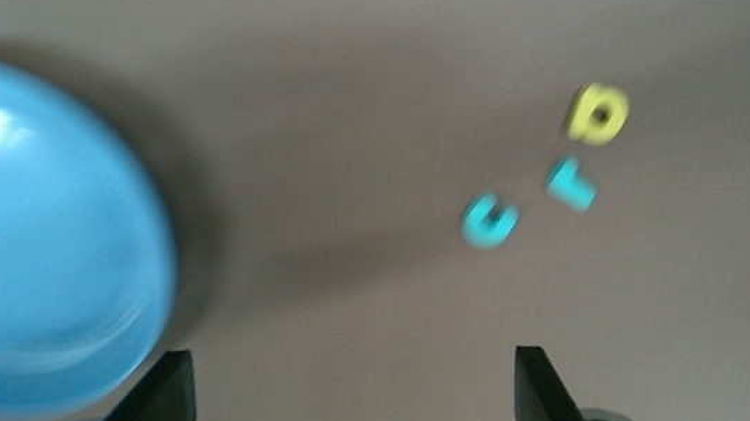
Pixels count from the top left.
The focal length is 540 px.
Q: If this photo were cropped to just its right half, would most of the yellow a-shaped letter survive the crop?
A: Yes.
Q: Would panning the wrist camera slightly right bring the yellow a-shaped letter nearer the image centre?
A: Yes.
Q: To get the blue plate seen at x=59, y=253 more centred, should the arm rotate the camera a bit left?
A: Yes.
